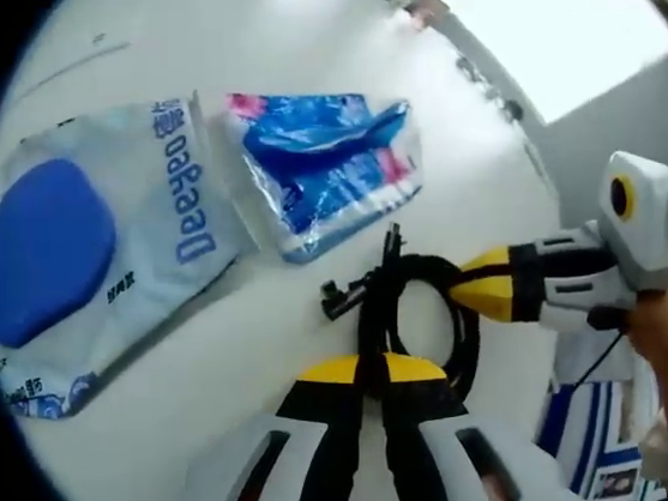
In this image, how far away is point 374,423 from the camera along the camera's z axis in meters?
0.116

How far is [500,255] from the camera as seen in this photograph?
0.498ft

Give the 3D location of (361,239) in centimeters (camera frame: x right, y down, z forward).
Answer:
(1.7, -0.7, 15.6)

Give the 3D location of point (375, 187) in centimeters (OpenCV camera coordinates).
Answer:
(2.8, -4.3, 16.8)

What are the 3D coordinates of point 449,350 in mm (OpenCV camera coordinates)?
(82, 74, 162)

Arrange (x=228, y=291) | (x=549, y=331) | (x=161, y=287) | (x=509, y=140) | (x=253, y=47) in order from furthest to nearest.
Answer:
1. (x=509, y=140)
2. (x=549, y=331)
3. (x=253, y=47)
4. (x=228, y=291)
5. (x=161, y=287)

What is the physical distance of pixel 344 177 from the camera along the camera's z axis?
0.154 m

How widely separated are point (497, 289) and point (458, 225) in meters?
0.102

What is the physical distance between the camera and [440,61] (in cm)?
51.4

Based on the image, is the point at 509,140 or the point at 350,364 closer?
the point at 350,364

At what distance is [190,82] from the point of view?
0.127 m

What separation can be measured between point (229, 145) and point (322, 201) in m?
0.065

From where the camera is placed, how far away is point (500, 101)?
88.9 centimetres

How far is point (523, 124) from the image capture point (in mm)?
1285

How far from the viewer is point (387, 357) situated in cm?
9.9

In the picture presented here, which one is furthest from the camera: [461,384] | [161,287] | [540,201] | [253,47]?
[540,201]

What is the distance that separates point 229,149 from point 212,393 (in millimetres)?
125

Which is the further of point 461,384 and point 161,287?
point 461,384

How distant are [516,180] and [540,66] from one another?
1.620 m

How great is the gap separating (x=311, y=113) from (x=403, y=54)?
360 millimetres

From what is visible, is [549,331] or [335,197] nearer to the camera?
[335,197]

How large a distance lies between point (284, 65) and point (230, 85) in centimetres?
6.5

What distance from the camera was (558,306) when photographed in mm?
104
